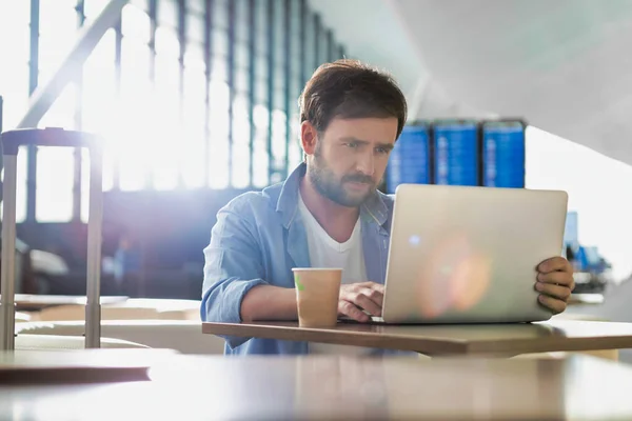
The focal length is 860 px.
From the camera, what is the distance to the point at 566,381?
59 cm

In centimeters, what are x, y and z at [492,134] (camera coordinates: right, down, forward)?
(92, -40, 450)

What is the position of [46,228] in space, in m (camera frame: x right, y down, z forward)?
(-3.06, 0.21, 9.77)

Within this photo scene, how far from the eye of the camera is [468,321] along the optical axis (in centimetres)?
151

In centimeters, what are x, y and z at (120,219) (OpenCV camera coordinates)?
(-113, 5, 496)

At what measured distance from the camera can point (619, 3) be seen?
5734 mm

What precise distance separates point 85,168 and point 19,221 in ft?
0.46

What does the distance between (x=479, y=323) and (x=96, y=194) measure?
0.71 m

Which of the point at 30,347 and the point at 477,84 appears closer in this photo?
the point at 30,347

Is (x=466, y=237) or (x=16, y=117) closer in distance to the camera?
(x=466, y=237)

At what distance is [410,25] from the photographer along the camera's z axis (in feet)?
21.6

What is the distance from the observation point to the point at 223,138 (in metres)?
18.7

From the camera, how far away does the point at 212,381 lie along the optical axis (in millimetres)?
608

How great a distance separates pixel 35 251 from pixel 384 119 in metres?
7.66

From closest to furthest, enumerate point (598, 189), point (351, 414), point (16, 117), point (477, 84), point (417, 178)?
point (351, 414) → point (16, 117) → point (417, 178) → point (598, 189) → point (477, 84)

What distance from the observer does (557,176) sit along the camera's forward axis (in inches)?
213

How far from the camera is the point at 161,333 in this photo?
2.12 m

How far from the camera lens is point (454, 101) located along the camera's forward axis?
680 centimetres

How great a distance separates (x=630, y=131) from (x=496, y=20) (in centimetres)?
124

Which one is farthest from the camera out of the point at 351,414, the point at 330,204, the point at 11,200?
the point at 330,204

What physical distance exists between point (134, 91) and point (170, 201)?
33.7 ft

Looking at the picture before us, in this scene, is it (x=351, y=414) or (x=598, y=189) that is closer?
(x=351, y=414)

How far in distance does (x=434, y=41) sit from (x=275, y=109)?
1639cm
